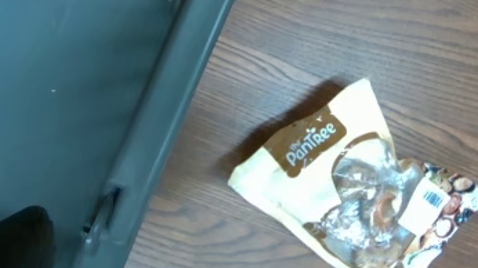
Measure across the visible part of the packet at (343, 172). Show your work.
Real span ≈ 19.4 cm
Edge pixels: (291, 125), (435, 256)
Span in the image = √((435 - 291)² + (256 - 125)²) = 195 px
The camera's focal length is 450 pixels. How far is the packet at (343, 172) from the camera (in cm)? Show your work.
Depth = focal length × real span / span in the image = 450 × 19.4 / 195 = 44.8 cm
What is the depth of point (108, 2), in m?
0.405
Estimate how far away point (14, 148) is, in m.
0.388
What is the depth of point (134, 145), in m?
0.149
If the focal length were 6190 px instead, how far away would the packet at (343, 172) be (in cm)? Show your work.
Depth = focal length × real span / span in the image = 6190 × 19.4 / 195 = 615.8 cm
